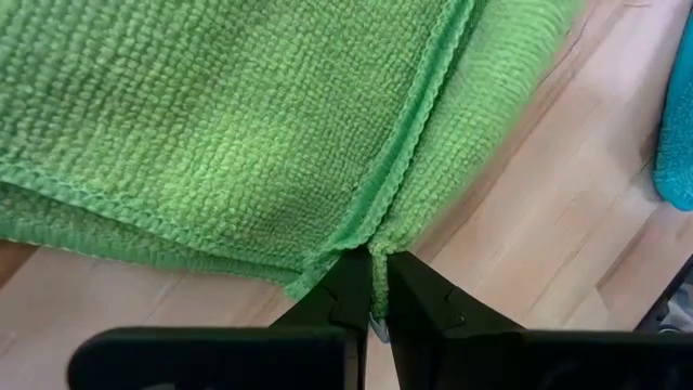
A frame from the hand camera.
Operator: Under 10 cm from the camera, the surface at [484, 290]? Return a boolean.
Robot: False
Operator: Distance of the surface at [500, 248] relative to the surface at [401, 177], in cm?
Robot: Roughly 6.1 cm.
Operator: Is the surface at [500, 248] at a shallower depth than the surface at [38, 238]? Return a boolean.
Robot: False
